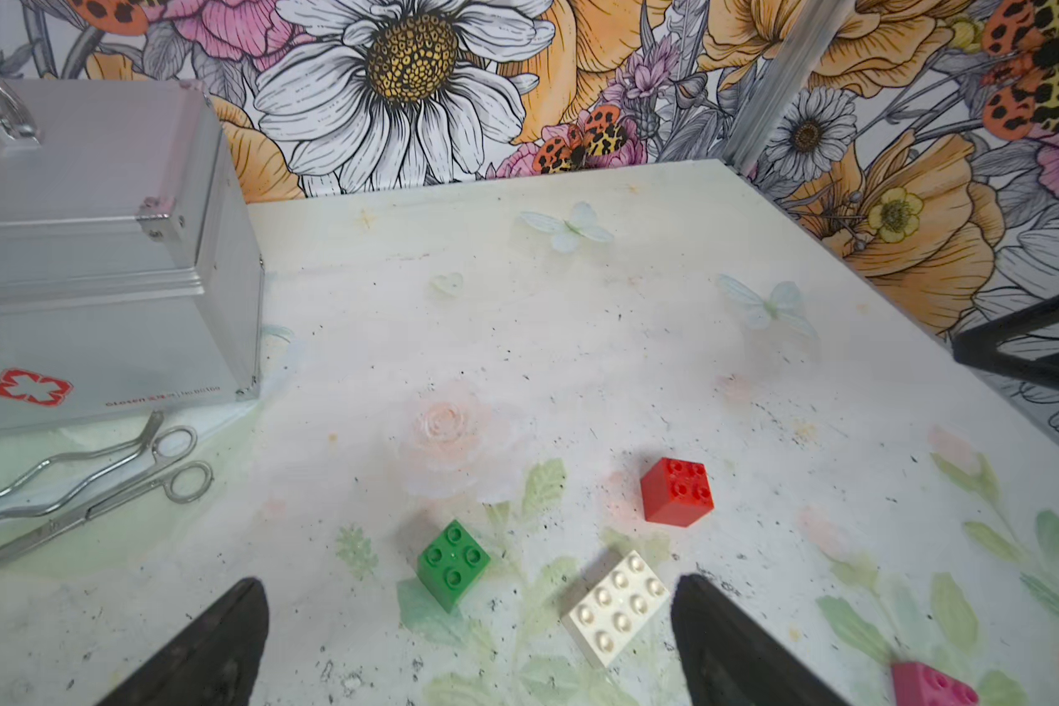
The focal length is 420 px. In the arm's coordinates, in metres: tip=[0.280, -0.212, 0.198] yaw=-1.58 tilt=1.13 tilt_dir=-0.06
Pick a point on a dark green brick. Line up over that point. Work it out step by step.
Dark green brick: pixel (453, 560)
Going straight down, the gripper lands at: (440, 669)
Offset right in the image ≈ 0.004 m
Offset up in the image ≈ 0.048 m
Image right, in the arm's axes = (cos(yaw), sin(yaw)) = (cos(-1.58), sin(-1.58)) = (-0.009, -1.000)
Image up, in the arm's axes = (-sin(yaw), cos(yaw)) = (1.000, -0.009)
Move = offset right · image right + offset up · image up = 0.004 · (-0.009, -1.000) + 0.048 · (1.000, -0.009) = (0.048, -0.004) m
Goal = tip + move = (0.280, -0.212) + (0.048, -0.004) = (0.328, -0.216) m
Length of the move = √(0.048² + (-0.004)²) = 0.048 m
Lined up already (within 0.02 m)? 0.048 ≥ 0.02, so no
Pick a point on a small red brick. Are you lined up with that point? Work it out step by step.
Small red brick: pixel (674, 484)
Going straight down, the gripper lands at: (440, 669)
Offset right in the image ≈ 0.156 m
Offset up in the image ≈ 0.098 m
Image right, in the arm's axes = (cos(yaw), sin(yaw)) = (cos(-1.58), sin(-1.58)) = (-0.009, -1.000)
Image up, in the arm's axes = (-sin(yaw), cos(yaw)) = (1.000, -0.009)
Move = offset right · image right + offset up · image up = 0.156 · (-0.009, -1.000) + 0.098 · (1.000, -0.009) = (0.097, -0.157) m
Goal = tip + move = (0.280, -0.212) + (0.097, -0.157) = (0.377, -0.369) m
Length of the move = √(0.097² + (-0.157)²) = 0.185 m
Lined up (within 0.02 m)? 0.185 ≥ 0.02, so no
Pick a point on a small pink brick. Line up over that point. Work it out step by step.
Small pink brick: pixel (937, 701)
Going straight down, the gripper lands at: (440, 669)
Offset right in the image ≈ 0.296 m
Offset up in the image ≈ -0.013 m
Image right, in the arm's axes = (cos(yaw), sin(yaw)) = (cos(-1.58), sin(-1.58)) = (-0.009, -1.000)
Image up, in the arm's axes = (-sin(yaw), cos(yaw)) = (1.000, -0.009)
Move = offset right · image right + offset up · image up = 0.296 · (-0.009, -1.000) + (-0.013) · (1.000, -0.009) = (-0.016, -0.296) m
Goal = tip + move = (0.280, -0.212) + (-0.016, -0.296) = (0.264, -0.508) m
Length of the move = √((-0.016)² + (-0.296)²) = 0.296 m
Lined up already (within 0.02 m)? 0.296 ≥ 0.02, so no
